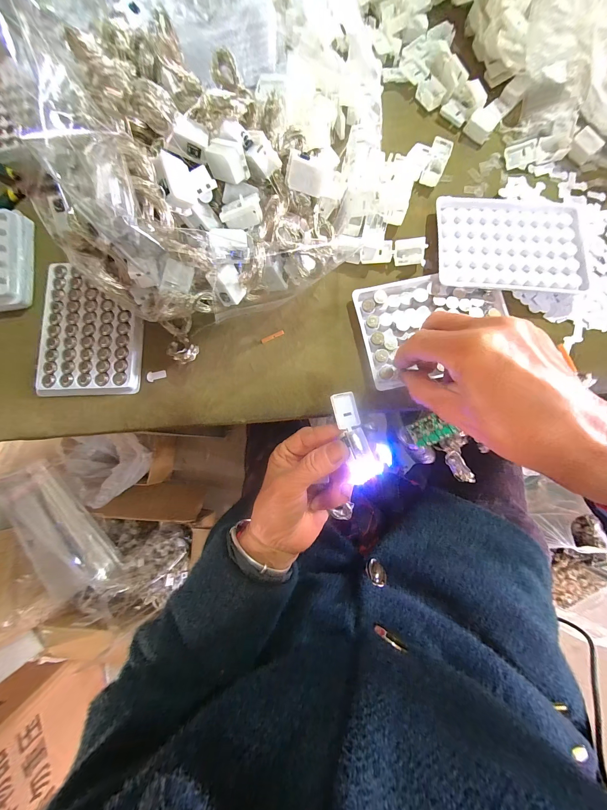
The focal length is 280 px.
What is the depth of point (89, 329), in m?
0.259
